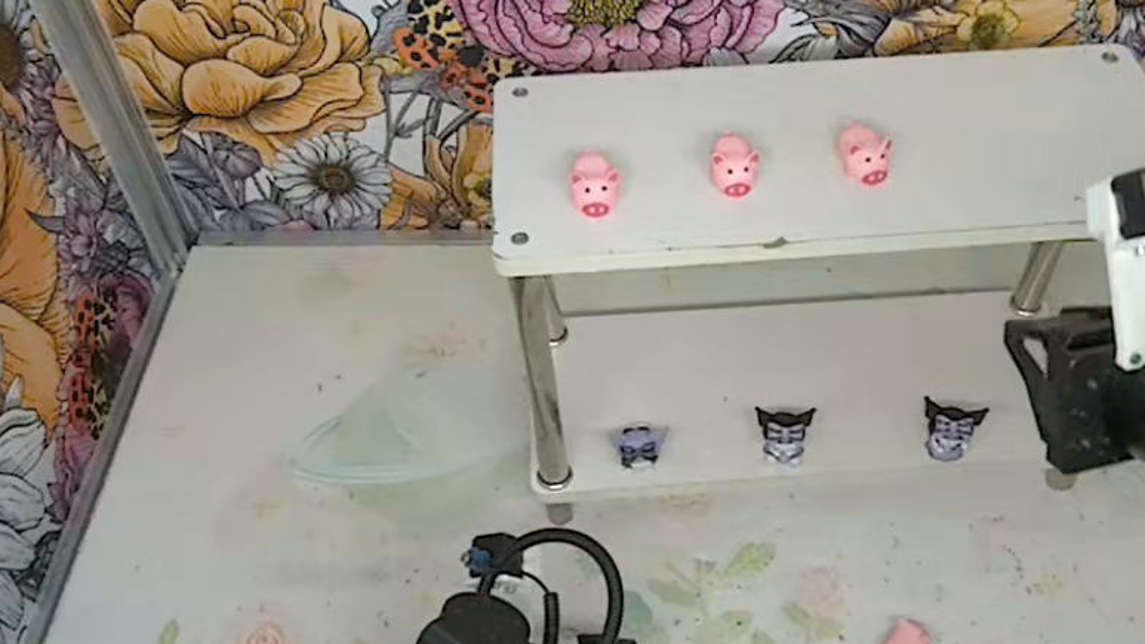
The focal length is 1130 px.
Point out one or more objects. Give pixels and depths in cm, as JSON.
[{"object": "black white kuromi toy", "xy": [784, 433], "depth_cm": 93.9}]
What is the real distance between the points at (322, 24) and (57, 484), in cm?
49.2
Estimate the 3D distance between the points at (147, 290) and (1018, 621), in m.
0.95
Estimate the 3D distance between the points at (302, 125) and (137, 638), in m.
0.52
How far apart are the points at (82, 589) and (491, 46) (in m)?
0.60
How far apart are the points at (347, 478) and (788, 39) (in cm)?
58.5
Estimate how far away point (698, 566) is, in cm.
98.4
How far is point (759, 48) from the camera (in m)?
1.09
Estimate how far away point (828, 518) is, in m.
1.01
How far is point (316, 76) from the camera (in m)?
1.10
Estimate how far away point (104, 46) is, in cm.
105.9
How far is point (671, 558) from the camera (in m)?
0.99
